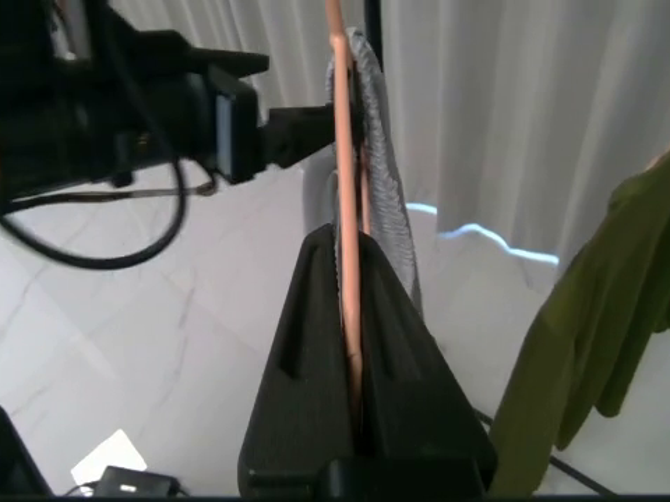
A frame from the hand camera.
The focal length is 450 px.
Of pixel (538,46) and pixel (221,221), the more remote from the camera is pixel (221,221).
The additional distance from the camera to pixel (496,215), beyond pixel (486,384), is 1.0 feet.
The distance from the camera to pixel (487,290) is 4.7 feet.
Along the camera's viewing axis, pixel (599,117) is 3.6 feet out.
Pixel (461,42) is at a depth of 4.0 feet.
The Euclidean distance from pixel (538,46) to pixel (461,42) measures 0.6 feet.
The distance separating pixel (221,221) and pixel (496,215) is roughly 3.5 feet.
